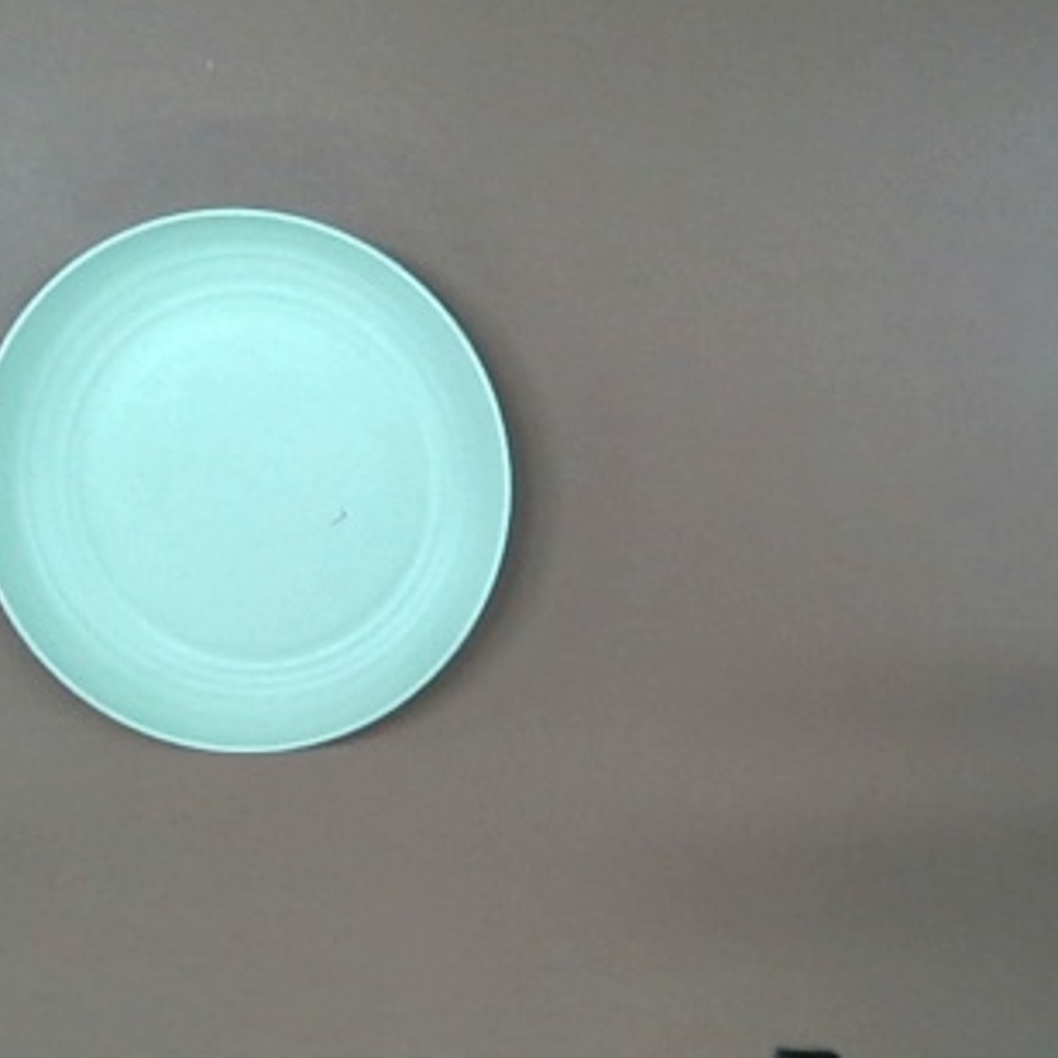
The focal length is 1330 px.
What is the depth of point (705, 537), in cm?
57.6
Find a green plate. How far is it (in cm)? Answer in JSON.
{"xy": [238, 465], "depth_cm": 56.9}
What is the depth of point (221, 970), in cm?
60.8
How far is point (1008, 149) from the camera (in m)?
0.551
